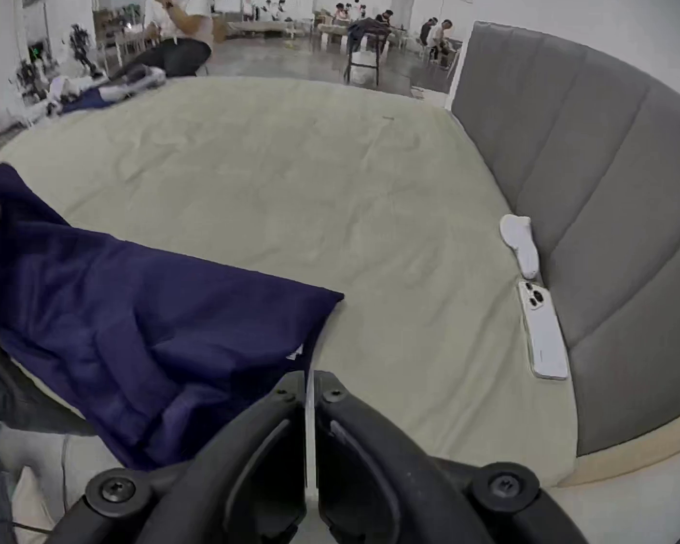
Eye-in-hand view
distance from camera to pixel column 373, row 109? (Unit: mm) I'd estimate 739 mm.
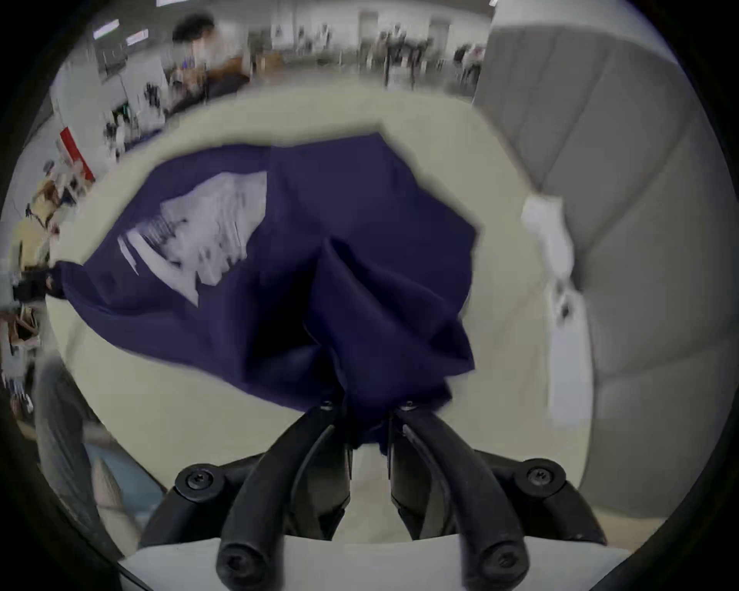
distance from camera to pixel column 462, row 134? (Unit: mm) I'd estimate 338 mm.
